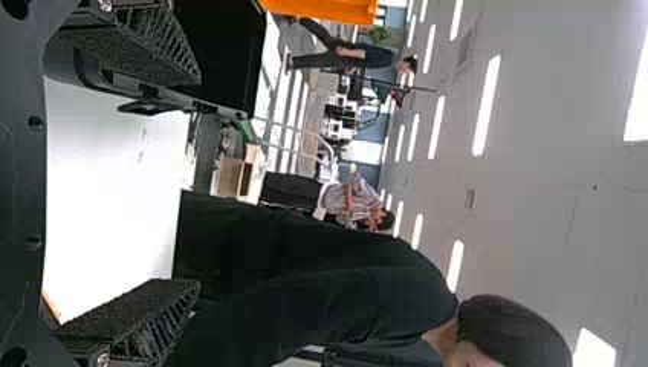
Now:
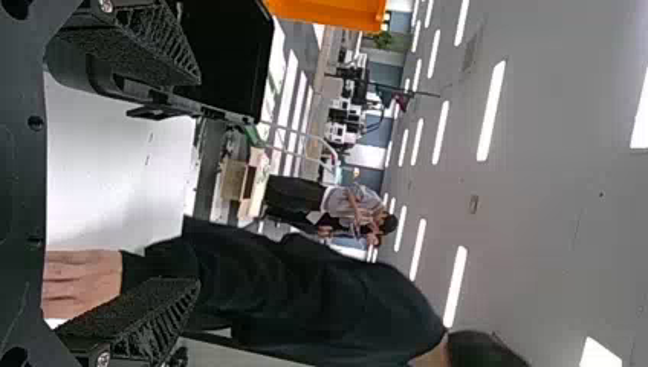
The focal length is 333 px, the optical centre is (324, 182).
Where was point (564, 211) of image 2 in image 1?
[559, 204]
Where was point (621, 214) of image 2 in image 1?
[615, 207]
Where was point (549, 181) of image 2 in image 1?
[544, 174]
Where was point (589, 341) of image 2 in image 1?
[583, 332]
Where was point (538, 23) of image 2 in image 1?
[533, 17]
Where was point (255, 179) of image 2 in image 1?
[252, 176]
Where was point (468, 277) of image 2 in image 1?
[465, 271]
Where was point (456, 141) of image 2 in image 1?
[452, 136]
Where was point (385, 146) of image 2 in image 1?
[382, 141]
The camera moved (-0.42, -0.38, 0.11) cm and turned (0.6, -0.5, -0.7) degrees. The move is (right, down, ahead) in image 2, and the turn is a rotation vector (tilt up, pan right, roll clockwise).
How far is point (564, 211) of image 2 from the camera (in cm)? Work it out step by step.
In image 1: (559, 204)
Lens distortion: small
Corrected for the turn = (559, 204) rotated by (-0.6, 0.5, 0.7) degrees = (563, 211)
Parallax in x = 563 − 564 = -1 px, too small to triangulate
Depth by eye ≈ 252.2 cm
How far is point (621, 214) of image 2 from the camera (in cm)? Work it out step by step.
In image 1: (615, 207)
Lens distortion: small
Corrected for the turn = (615, 207) rotated by (-0.6, 0.5, 0.7) degrees = (620, 214)
Parallax in x = 620 − 621 = -1 px, too small to triangulate
Depth by eye ≈ 199.6 cm
